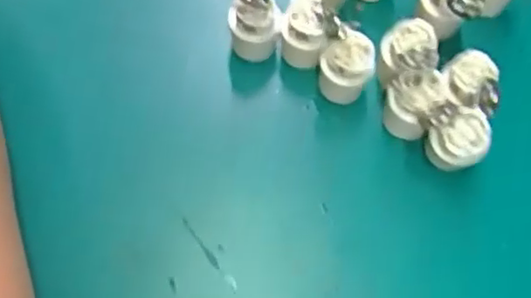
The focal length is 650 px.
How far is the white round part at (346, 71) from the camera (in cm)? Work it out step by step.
Endpoints: (345, 26), (345, 106)
True size: about 3.3 cm
Apparent size = 106 - 26 = 80 px
Distance = focal length * true size / apparent size = 650 * 3.3 / 80 = 26.8 cm
